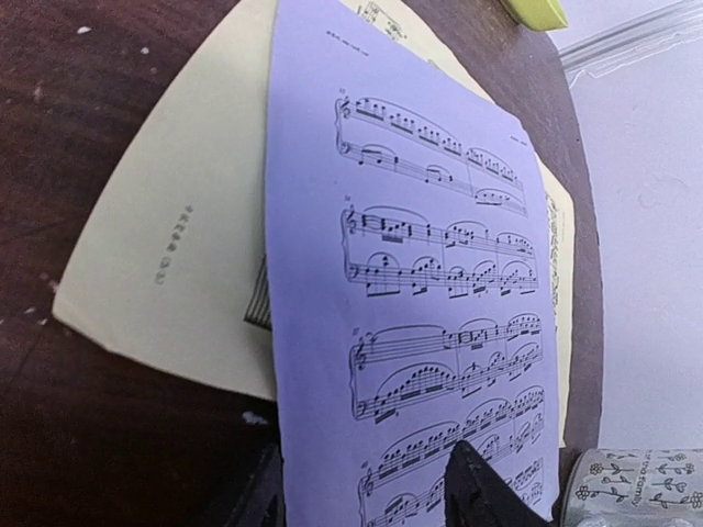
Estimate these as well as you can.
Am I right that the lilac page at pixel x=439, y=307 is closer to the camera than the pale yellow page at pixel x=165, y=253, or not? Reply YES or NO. NO
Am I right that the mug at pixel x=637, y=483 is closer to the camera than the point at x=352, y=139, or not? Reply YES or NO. NO
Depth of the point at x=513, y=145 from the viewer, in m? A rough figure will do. About 0.23 m from the camera.
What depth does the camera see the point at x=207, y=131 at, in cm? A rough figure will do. I'd estimate 10 cm.
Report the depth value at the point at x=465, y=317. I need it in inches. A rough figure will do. Its depth is about 6 in.
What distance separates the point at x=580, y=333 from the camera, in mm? Roughly 277 mm.
